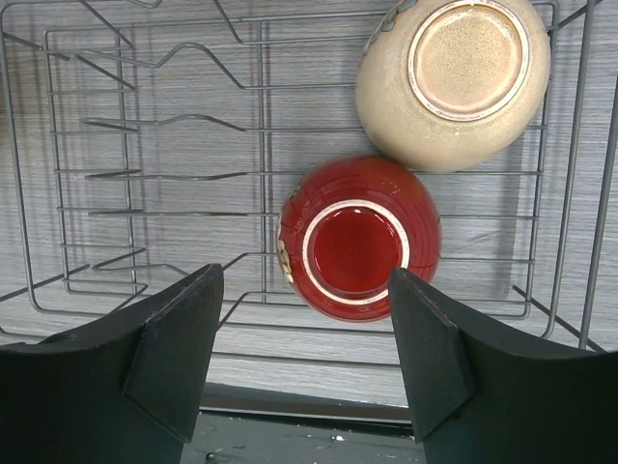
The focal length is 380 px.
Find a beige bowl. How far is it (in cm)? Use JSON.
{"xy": [454, 72], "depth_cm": 19.0}
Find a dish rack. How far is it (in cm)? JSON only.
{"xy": [166, 121], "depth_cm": 29.9}
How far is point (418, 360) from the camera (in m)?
0.11
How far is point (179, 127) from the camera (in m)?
0.30
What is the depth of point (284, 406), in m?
0.33
